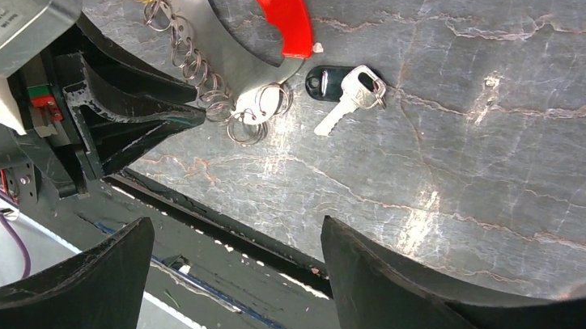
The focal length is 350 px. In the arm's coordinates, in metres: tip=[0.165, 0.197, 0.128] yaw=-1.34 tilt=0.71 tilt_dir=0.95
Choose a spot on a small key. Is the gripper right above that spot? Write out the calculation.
Small key: at (363, 86)
Where the gripper would land: (320, 156)
Offset right in the picture ≈ 0.024 m
Offset up in the picture ≈ 0.049 m
Picture right, in the arm's axes = (cos(yaw), sin(yaw)) = (cos(-1.34), sin(-1.34)) = (0.229, -0.973)
Picture up, in the arm's axes = (-sin(yaw), cos(yaw)) = (0.973, 0.229)
Move = offset right · picture right + offset up · picture up = 0.024 · (0.229, -0.973) + 0.049 · (0.973, 0.229) = (0.053, -0.012) m
Target = tip + move = (0.165, 0.197) + (0.053, -0.012) = (0.218, 0.185) m
Distance to move = √(0.053² + (-0.012)²) = 0.054 m
Lined up (within 0.02 m)? 0.054 ≥ 0.02, so no
